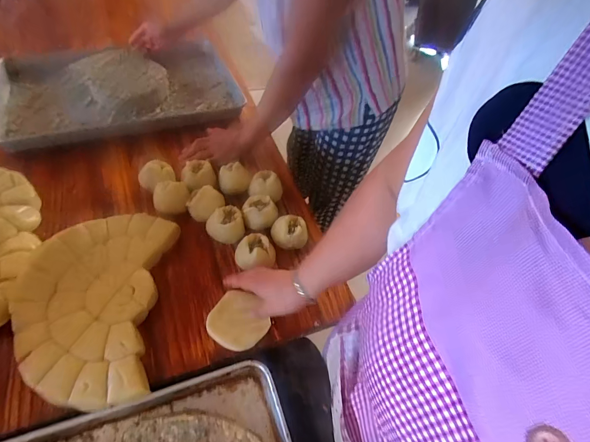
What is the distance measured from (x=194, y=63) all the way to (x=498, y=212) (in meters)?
1.07

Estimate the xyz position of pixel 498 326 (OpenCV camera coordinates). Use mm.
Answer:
(105, 54, 165)

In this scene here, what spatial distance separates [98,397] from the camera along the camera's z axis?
0.45 meters

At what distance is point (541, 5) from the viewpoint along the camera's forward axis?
171mm

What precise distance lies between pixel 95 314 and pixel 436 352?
0.53 metres

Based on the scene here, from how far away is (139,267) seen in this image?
57.1 centimetres

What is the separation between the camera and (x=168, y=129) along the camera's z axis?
870 millimetres

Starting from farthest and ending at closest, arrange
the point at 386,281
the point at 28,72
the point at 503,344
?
the point at 28,72, the point at 386,281, the point at 503,344

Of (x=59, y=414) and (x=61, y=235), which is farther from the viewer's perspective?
(x=61, y=235)

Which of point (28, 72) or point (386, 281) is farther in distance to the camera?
point (28, 72)

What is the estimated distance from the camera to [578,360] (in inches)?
5.66

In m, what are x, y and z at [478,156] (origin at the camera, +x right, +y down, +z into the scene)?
(0.104, -0.036, 0.186)

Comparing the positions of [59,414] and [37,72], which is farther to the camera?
[37,72]

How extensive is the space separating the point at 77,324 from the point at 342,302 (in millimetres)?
441

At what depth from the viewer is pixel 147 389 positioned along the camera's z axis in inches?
18.50

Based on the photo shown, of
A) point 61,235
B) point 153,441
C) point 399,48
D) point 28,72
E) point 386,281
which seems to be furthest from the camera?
point 28,72

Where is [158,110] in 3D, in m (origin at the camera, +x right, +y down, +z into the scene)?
(-0.381, -0.306, 0.898)

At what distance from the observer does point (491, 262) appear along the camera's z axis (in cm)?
17.5

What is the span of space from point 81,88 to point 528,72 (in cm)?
105.0

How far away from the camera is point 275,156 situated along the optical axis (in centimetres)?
82.6

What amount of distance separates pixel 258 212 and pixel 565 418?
56.6cm

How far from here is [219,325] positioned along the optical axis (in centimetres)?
54.0

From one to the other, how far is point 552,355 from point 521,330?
0.049 ft
